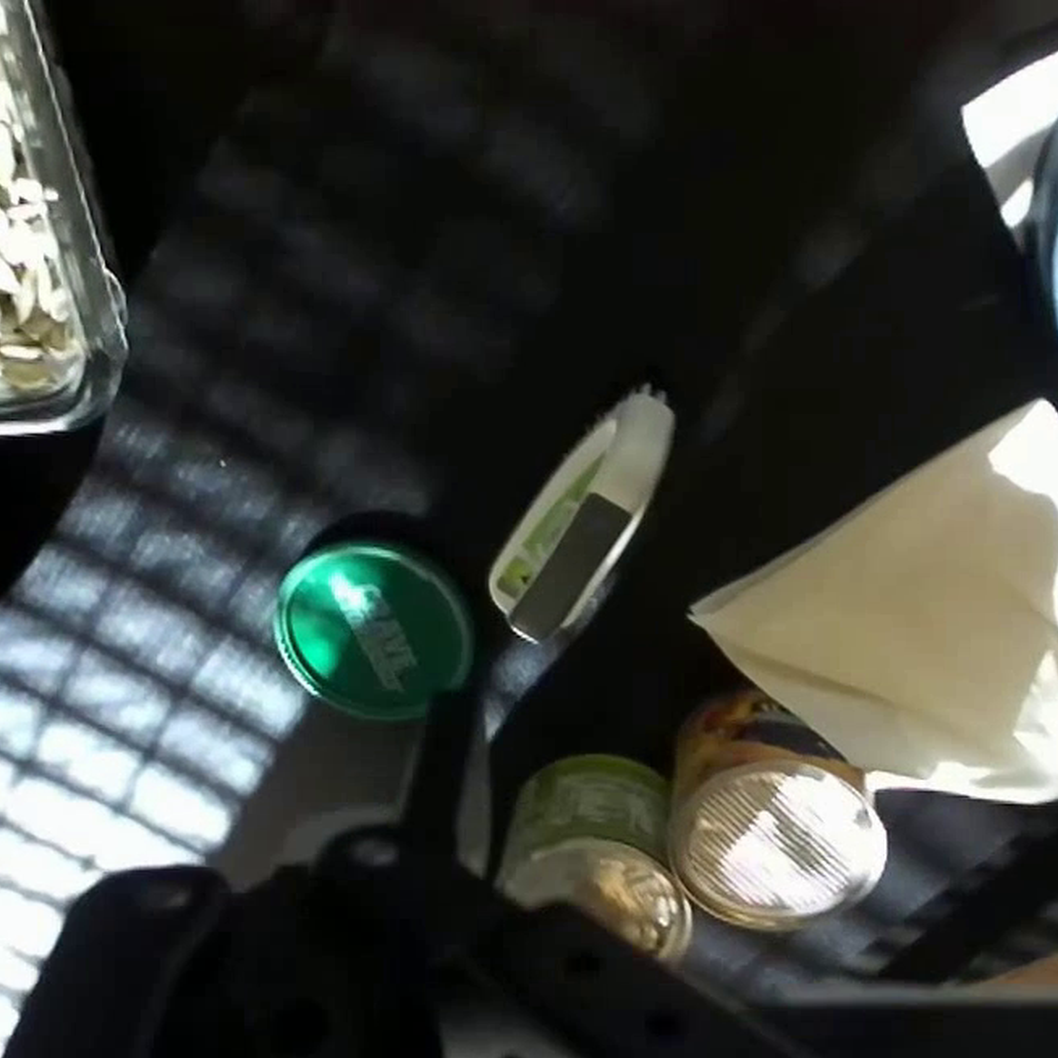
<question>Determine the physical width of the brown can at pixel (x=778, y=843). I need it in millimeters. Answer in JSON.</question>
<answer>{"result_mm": 83}</answer>
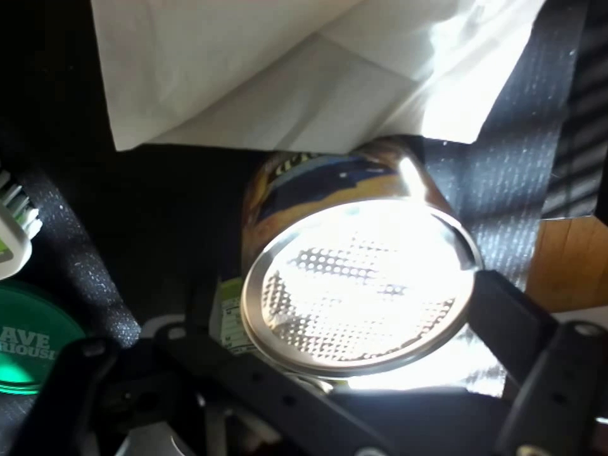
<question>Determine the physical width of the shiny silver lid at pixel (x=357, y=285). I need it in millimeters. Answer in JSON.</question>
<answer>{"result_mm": 80}</answer>
